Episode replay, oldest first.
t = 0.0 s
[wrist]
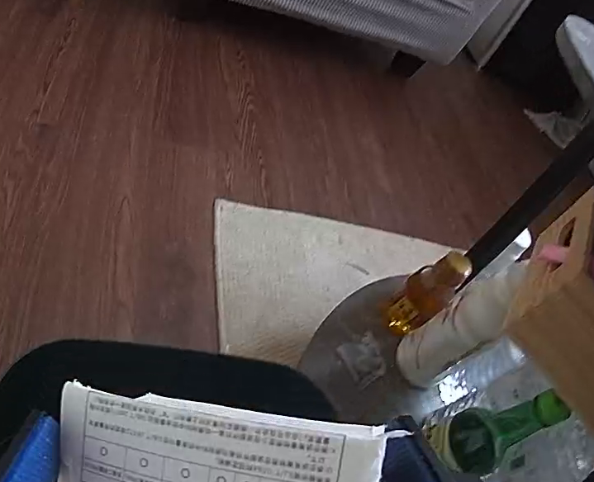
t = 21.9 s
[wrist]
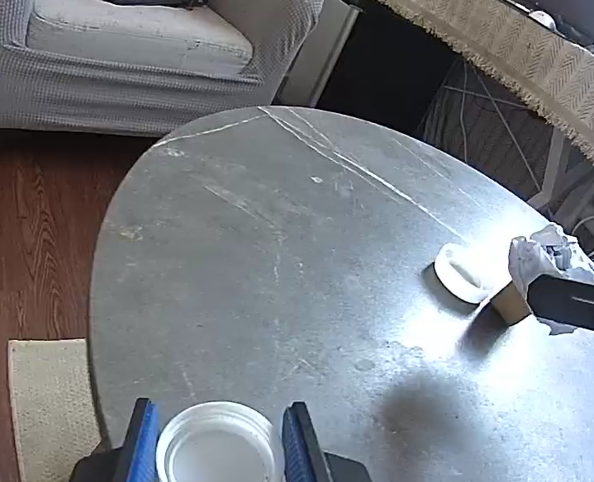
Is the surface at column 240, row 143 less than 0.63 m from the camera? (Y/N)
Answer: Y
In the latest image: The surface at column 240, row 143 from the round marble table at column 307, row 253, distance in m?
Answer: about 0.100 m
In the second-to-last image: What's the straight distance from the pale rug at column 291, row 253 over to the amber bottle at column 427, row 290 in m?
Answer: about 0.281 m
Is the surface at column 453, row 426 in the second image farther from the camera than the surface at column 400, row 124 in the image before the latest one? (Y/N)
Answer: N
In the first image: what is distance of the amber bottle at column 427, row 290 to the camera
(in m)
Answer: about 0.531 m
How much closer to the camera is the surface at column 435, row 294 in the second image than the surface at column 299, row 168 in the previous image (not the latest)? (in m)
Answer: 0.619 m
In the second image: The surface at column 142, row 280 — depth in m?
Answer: about 0.193 m
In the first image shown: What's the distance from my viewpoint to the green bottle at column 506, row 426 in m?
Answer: about 0.391 m
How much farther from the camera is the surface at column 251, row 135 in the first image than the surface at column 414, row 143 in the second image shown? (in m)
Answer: 0.438 m
